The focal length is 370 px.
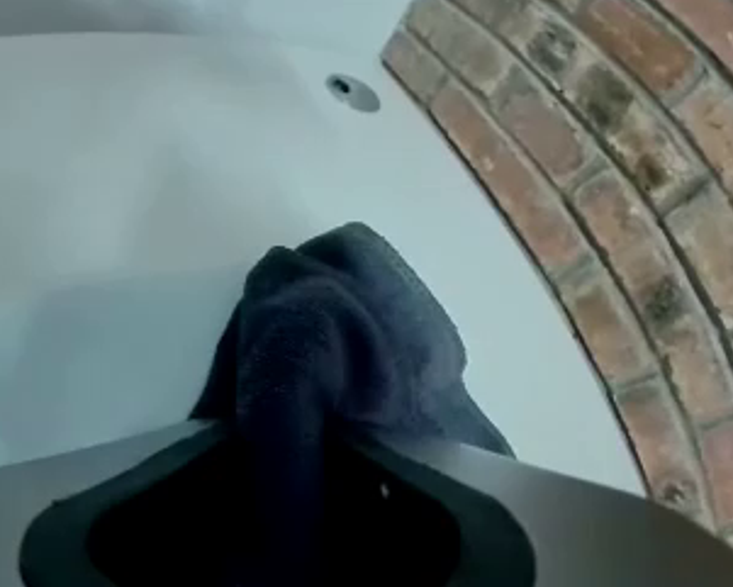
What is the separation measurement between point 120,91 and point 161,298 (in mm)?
182

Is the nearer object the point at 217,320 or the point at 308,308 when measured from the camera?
the point at 308,308

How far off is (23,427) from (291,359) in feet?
0.431

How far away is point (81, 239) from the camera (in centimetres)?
16.1

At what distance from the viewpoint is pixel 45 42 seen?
0.192 meters

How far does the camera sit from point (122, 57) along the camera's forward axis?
0.230m

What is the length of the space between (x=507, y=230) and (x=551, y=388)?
16.3cm

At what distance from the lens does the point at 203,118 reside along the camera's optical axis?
0.245 metres

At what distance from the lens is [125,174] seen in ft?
0.627

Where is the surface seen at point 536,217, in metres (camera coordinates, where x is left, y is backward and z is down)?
(-0.173, -0.365, -0.071)

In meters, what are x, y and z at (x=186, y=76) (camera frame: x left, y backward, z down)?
(0.149, -0.257, -0.187)

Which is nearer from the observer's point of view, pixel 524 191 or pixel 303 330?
pixel 303 330

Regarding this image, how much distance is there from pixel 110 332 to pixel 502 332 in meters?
0.281

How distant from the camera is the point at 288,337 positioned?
4.23 inches

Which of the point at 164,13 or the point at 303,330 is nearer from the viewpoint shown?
the point at 303,330

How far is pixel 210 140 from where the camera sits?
0.239 meters

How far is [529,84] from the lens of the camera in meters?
0.329

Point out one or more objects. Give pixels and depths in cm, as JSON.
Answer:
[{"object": "bunched dark cloth", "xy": [337, 332], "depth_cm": 11.7}]
